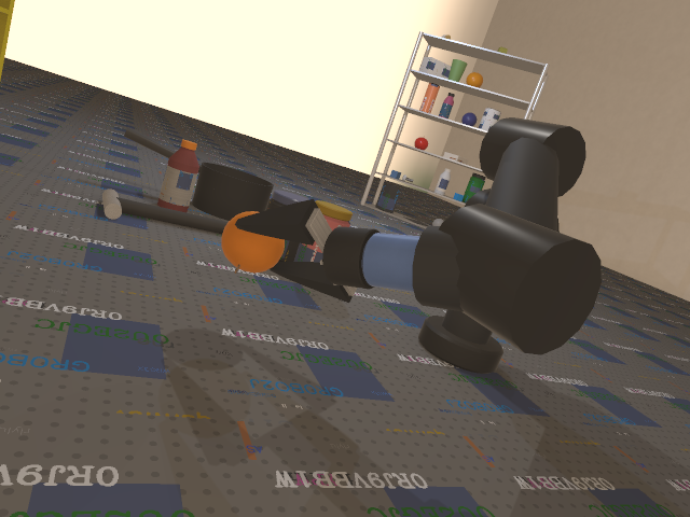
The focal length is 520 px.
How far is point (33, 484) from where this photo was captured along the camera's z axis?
0.30 m

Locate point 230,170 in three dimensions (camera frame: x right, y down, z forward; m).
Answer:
(-0.281, -0.215, 1.267)

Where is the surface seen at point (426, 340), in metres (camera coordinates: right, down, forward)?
(0.117, 0.119, 0.744)

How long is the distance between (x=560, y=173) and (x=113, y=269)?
58.3 cm

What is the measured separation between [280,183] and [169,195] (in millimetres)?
1142

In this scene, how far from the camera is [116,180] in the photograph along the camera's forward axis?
1.16 meters

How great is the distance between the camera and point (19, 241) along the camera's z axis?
63.3 cm

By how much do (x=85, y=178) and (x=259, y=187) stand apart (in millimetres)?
357

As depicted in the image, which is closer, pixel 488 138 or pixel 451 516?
pixel 451 516

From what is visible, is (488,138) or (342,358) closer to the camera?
(342,358)

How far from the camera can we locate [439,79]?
2.28 meters

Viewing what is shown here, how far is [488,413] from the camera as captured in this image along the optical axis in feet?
1.98

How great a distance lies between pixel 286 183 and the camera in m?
2.23

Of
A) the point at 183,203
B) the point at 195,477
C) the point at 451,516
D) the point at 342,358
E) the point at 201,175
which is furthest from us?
the point at 201,175

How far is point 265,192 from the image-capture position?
1.17 m

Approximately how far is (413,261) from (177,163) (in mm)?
740

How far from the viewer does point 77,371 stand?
0.41m

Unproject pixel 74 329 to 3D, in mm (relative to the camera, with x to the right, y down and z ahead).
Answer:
(-249, 65, 477)

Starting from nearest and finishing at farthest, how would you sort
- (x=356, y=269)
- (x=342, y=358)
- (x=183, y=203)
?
(x=356, y=269), (x=342, y=358), (x=183, y=203)

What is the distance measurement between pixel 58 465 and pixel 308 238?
25.6 cm

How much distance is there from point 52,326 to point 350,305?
458 millimetres

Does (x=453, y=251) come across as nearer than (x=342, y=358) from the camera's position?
Yes

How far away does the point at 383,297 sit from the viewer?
0.94m
